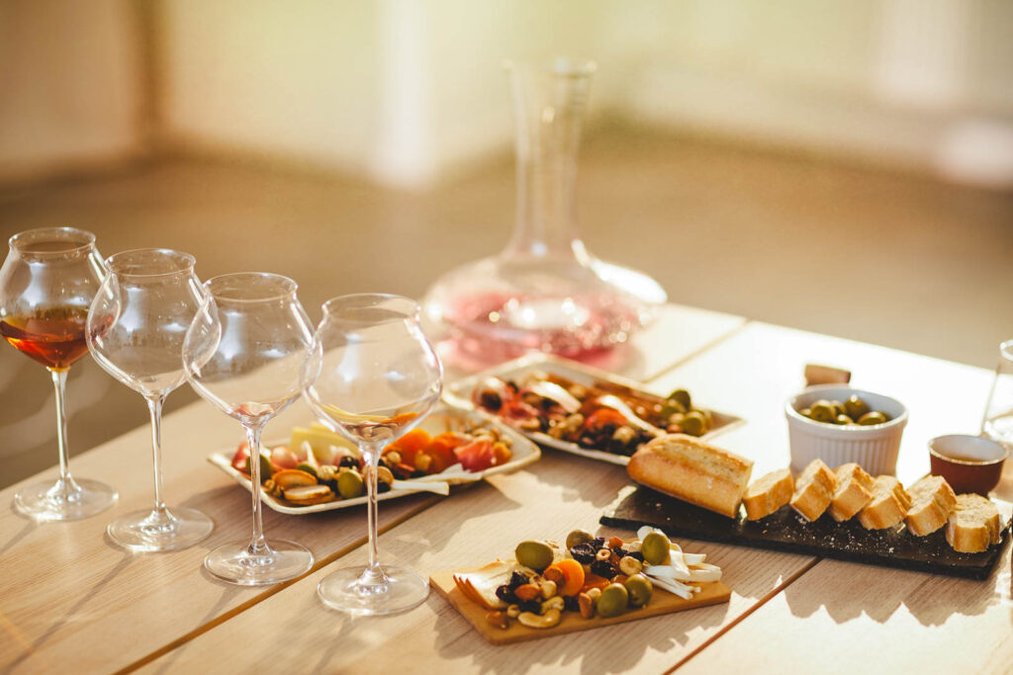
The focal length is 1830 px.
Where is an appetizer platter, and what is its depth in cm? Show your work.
Position in the image: (403, 464)
Endpoints: (214, 464), (536, 446)
Size in pixels = √((536 − 214)² + (464 − 446)²) = 323 px
True size ≈ 25.3 cm
Depth = focal length × true size / size in pixels = 1830 × 25.3 / 323 = 143.3 cm
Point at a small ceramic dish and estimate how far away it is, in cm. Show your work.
Position in the image: (843, 436)
Endpoints: (788, 425), (899, 438)
Size in pixels = √((899 − 788)² + (438 − 425)²) = 112 px
True size ≈ 8.9 cm
Depth = focal length × true size / size in pixels = 1830 × 8.9 / 112 = 145.4 cm
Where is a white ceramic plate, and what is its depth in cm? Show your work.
Position in the image: (412, 485)
Endpoints: (208, 461), (536, 446)
Size in pixels = √((536 − 208)² + (461 − 446)²) = 328 px
True size ≈ 26.0 cm
Depth = focal length × true size / size in pixels = 1830 × 26.0 / 328 = 145.1 cm
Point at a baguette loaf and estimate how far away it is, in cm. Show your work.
Position in the image: (691, 471)
Endpoints: (633, 456), (745, 487)
Size in pixels = √((745 − 633)² + (487 − 456)²) = 116 px
True size ≈ 8.8 cm
Depth = focal length × true size / size in pixels = 1830 × 8.8 / 116 = 138.8 cm
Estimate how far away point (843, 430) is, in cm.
143.0
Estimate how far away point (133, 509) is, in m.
1.39
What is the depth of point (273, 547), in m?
1.33
